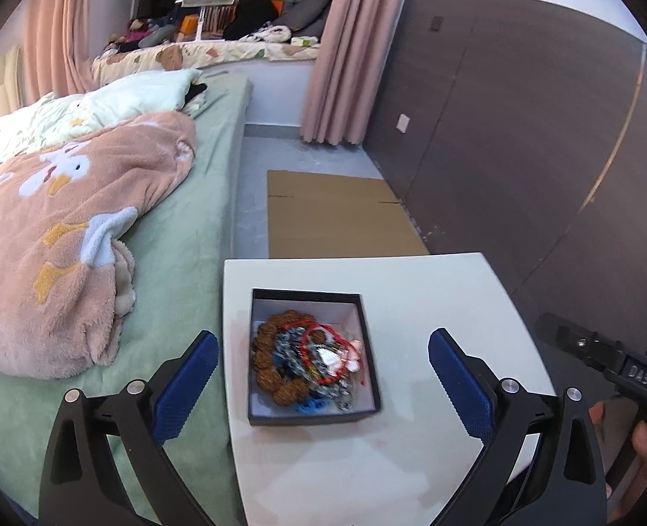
1. Looking at this photo, what's the depth of pixel (131, 162), in centimetres? Number only.
33.7
2. delta depth pixel (276, 122) vs pixel (272, 86), in centimetres? Number only.
21.0
3. Depth-wise, pixel (435, 319) or pixel (283, 337): which comes first?
pixel (283, 337)
